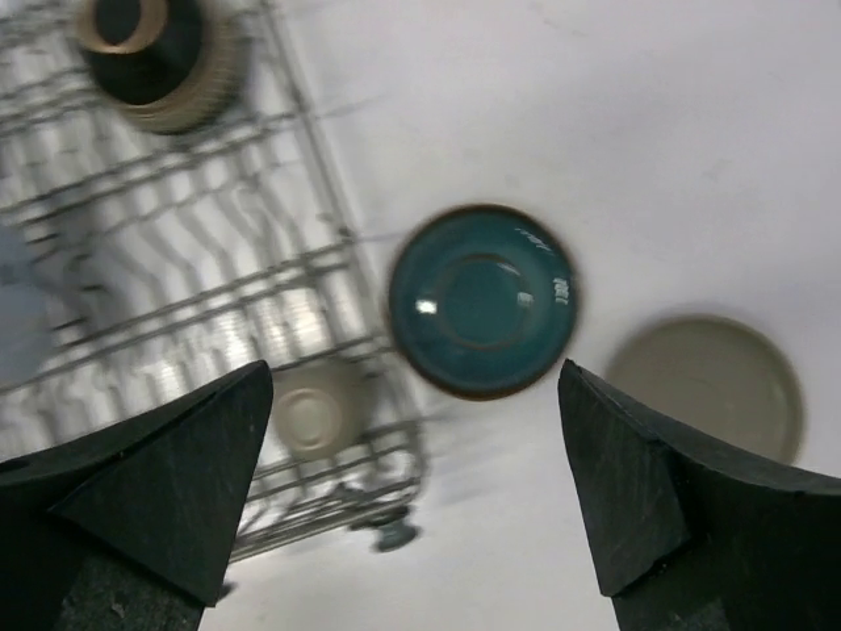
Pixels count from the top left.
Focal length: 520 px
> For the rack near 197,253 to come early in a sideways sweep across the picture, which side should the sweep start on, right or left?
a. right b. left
b. left
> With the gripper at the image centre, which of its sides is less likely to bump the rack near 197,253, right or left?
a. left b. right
b. right
